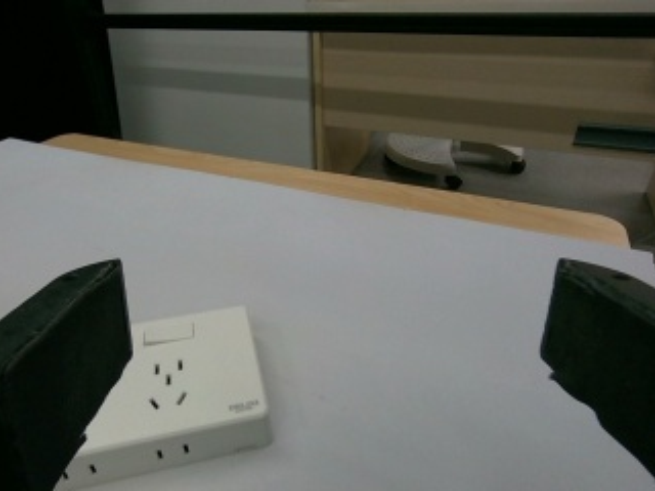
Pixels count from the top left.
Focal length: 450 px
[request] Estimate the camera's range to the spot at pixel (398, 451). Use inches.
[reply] Its depth is about 8.8 inches.
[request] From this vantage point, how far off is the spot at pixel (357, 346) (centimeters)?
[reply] It's roughly 28.4 centimeters from the lens.
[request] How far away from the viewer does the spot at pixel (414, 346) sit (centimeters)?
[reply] Looks like 28.5 centimeters.
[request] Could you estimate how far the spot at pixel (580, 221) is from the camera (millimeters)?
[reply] 449 millimeters, roughly.
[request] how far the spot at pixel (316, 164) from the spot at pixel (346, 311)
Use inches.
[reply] It's about 53.9 inches.
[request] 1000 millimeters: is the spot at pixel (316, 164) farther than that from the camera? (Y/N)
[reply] Y
